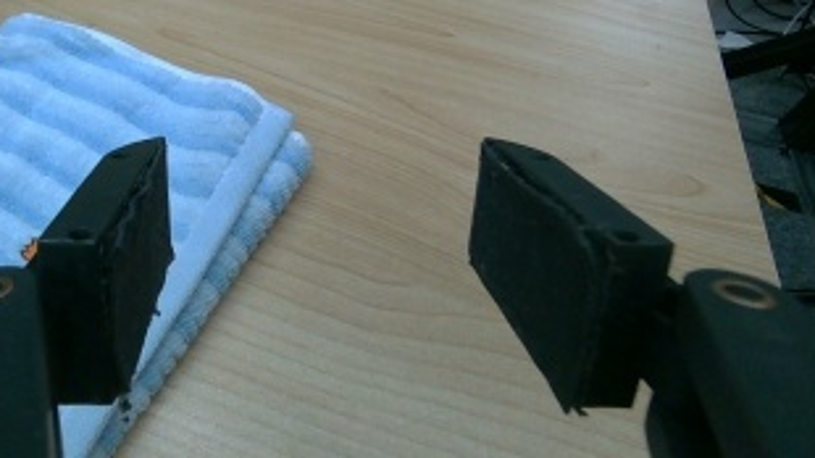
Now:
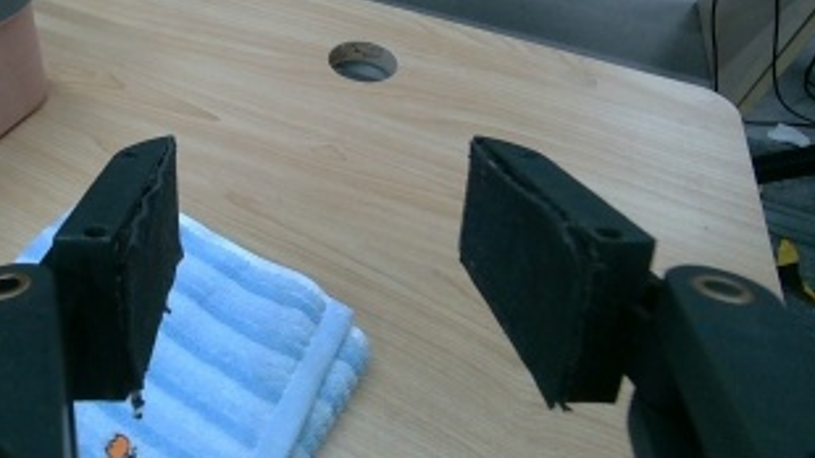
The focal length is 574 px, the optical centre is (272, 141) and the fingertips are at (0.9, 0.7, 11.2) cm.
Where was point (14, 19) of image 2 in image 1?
out of view
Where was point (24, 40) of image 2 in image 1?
out of view
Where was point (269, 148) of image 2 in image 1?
out of view
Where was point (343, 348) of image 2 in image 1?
[281, 150]
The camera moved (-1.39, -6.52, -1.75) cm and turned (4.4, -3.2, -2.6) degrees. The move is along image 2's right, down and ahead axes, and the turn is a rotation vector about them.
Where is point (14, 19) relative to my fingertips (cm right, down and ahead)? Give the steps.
In image 1: out of view, so can't triangulate
Depth by eye ≈ 30.9 cm
Right of the camera = (x − centre x) × depth / focal length = (14 − 272) × 30.9 / 574 = -13.9 cm
Down from the camera = (y − centre y) × depth / focal length = (19 − 141) × 30.9 / 574 = -6.6 cm
From the fingertips = (right, down, depth) − fingertips = (-13.9, -6.6, 30.9) − (0.9, 0.7, 11.2) = (-14.8, -7.3, 19.7) cm
Between the fingers? no
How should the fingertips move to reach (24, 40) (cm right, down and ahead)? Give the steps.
In image 1: out of view, so can't triangulate
Depth by eye ≈ 32.4 cm
Right of the camera = (x − centre x) × depth / focal length = (24 − 272) × 32.4 / 574 = -14.0 cm
Down from the camera = (y − centre y) × depth / focal length = (40 − 141) × 32.4 / 574 = -5.7 cm
From the fingertips = (right, down, depth) − fingertips = (-14.0, -5.7, 32.4) − (0.9, 0.7, 11.2) = (-14.9, -6.4, 21.2) cm
Between the fingers? no
